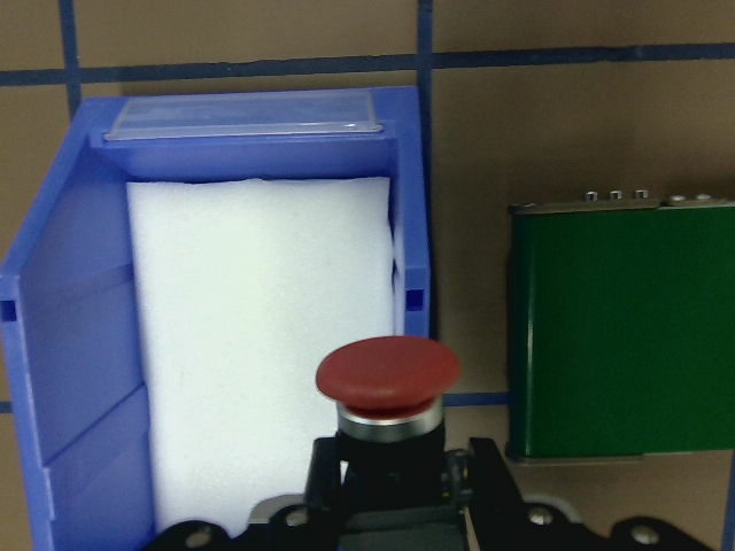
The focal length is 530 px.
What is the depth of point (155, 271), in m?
0.353
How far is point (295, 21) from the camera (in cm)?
35.2
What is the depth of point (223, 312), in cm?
35.7
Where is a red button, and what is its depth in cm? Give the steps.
Position in the image: (381, 375)
Edge pixels: (316, 377), (457, 377)
Apparent size = 457 - 316 = 141 px
Physical size ~ 3.9 cm
Depth = focal length * physical size / apparent size = 530 * 3.9 / 141 = 14.7 cm
